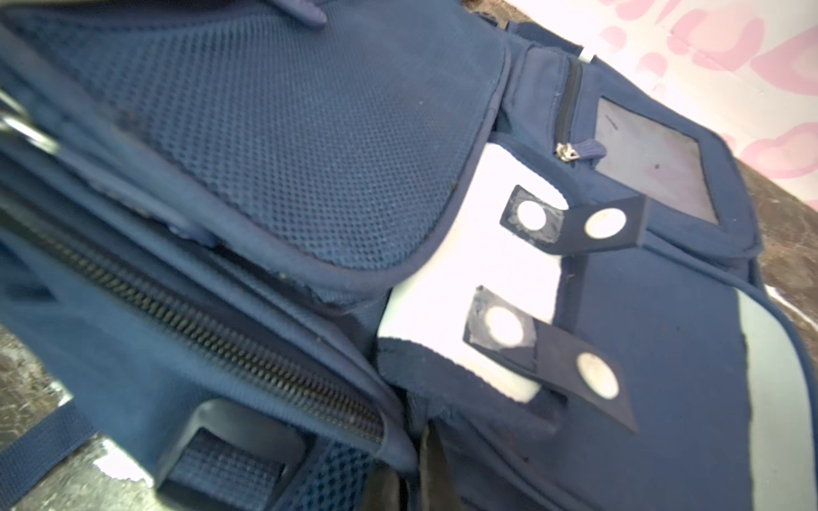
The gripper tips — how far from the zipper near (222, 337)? Distance is 6.0 centimetres.
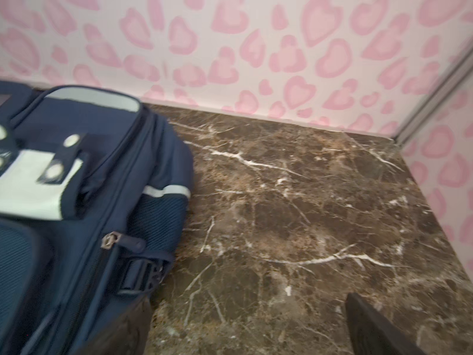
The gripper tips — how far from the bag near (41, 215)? Distance is 19.4 centimetres.
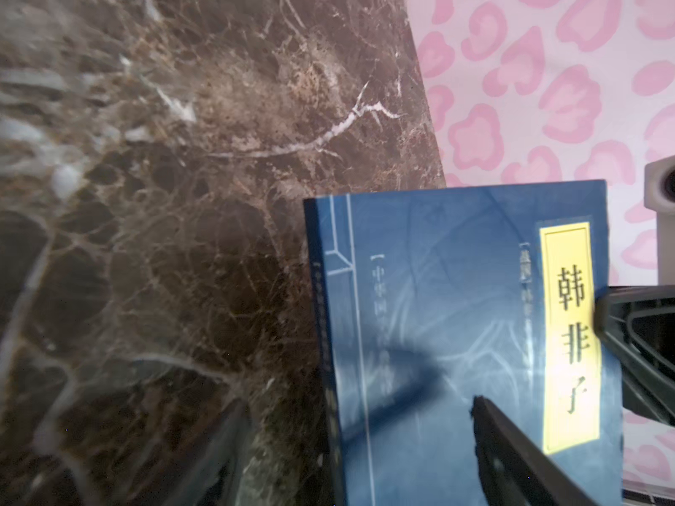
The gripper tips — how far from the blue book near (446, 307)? Distance is 4.6 centimetres.
